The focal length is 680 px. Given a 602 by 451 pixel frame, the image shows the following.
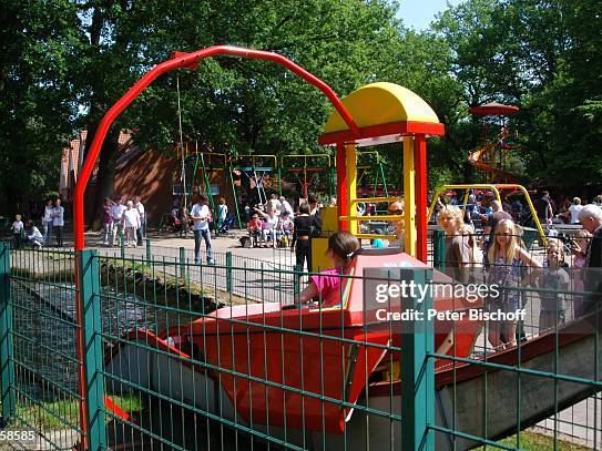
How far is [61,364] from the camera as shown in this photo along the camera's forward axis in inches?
223

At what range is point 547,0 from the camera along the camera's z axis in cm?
4424

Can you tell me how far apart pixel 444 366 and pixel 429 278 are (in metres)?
1.82

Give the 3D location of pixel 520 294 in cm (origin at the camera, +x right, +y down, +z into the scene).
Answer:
(109, 34, 337)

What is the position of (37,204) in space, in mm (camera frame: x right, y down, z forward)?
(-19172, -1530, 49578)

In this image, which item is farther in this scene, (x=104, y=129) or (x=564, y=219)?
(x=564, y=219)

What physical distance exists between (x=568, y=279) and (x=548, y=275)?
0.73 feet

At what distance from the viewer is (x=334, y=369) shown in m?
3.69

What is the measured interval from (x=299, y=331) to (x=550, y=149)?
3613 cm

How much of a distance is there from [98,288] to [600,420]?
3386mm

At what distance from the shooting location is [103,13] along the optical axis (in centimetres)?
2387

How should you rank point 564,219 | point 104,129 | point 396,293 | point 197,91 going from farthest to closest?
point 197,91 > point 564,219 > point 104,129 > point 396,293

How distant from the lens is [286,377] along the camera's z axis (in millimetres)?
3891

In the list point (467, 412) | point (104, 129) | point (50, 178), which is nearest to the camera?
point (467, 412)

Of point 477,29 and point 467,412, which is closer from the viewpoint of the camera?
point 467,412

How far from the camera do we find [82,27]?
23131 millimetres

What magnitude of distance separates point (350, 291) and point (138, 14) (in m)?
21.4

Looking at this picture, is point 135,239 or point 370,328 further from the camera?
point 135,239

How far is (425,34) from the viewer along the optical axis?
5062 centimetres

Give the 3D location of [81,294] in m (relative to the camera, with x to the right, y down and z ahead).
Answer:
(-1.34, 0.42, 4.18)

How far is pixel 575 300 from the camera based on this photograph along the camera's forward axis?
10.6ft

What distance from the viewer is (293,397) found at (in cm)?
401

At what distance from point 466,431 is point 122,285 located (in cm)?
244
